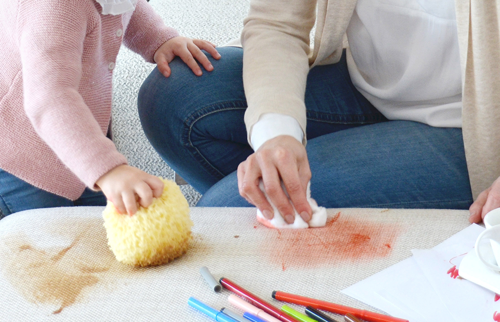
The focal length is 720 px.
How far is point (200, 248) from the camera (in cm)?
94.6
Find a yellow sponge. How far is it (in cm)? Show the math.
Pixel: (150, 229)
Opposite edges: (110, 247), (188, 212)
Span in pixels = √((188 - 110)² + (247 - 212)²) = 85 px
True span ≈ 10.7 cm
Distance from the camera = focal length × true span / span in pixels = 720 × 10.7 / 85 = 90.6 cm
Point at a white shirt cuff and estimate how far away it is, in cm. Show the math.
Pixel: (274, 128)
Opposite edges: (250, 134), (299, 124)
Span in pixels = √((299 - 250)² + (134 - 124)²) = 50 px
True span ≈ 7.4 cm
Distance from the camera = focal length × true span / span in pixels = 720 × 7.4 / 50 = 106.6 cm
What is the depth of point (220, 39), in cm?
160.0
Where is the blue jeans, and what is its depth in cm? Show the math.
Pixel: (333, 140)
Opposite edges: (140, 107), (468, 175)
Span in pixels = √((468 - 140)² + (175 - 107)²) = 335 px
True span ≈ 57.3 cm
Distance from the camera = focal length × true span / span in pixels = 720 × 57.3 / 335 = 123.2 cm
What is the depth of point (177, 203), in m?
0.917
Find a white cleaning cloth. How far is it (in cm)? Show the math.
Pixel: (298, 219)
Opposite edges: (257, 211), (326, 216)
Span in pixels = √((326 - 257)² + (216 - 211)²) = 69 px
True span ≈ 9.4 cm
Distance from the camera = focal length × true span / span in pixels = 720 × 9.4 / 69 = 98.1 cm
